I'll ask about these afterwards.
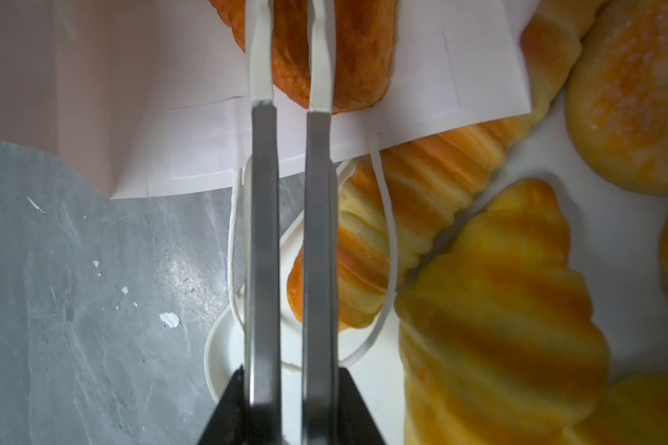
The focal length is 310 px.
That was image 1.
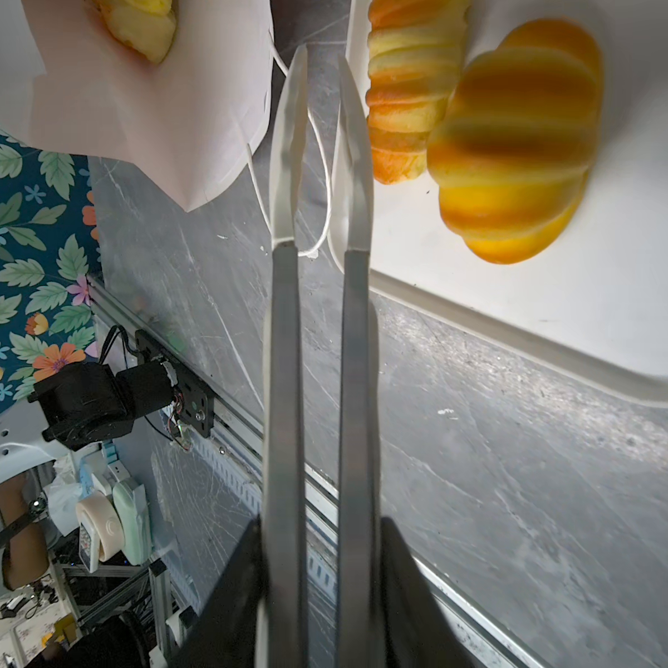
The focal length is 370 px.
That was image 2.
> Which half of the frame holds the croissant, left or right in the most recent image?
Right.
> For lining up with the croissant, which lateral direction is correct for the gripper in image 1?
Right.
